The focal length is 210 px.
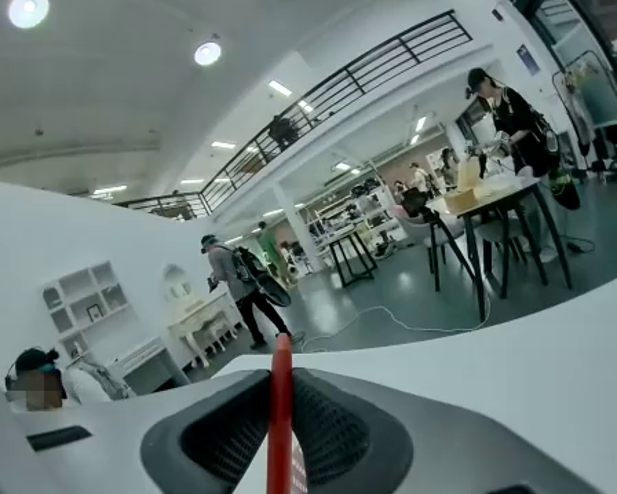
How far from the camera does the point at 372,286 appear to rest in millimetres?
2677

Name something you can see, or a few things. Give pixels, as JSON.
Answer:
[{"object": "marker", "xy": [278, 456]}]

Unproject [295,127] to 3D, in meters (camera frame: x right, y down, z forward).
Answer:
(-0.259, -2.847, 4.639)

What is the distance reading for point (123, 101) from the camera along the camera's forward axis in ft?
11.131

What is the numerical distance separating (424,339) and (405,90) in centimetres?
426.3

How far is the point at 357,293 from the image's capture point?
269.3 cm

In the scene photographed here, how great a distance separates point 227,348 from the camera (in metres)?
2.753

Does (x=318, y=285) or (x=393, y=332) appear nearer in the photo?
(x=393, y=332)

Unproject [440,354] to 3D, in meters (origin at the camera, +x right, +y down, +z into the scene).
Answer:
(0.241, 0.186, 0.320)

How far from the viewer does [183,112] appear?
476.7 centimetres

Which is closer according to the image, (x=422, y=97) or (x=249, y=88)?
(x=422, y=97)

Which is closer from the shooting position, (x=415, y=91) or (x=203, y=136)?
(x=415, y=91)

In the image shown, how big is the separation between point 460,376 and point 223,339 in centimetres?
355.3

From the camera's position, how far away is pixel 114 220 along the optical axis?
228.5 centimetres

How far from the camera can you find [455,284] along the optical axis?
1.770m

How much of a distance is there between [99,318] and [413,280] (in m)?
3.724

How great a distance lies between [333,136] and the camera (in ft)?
13.530

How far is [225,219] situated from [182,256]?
7.517ft
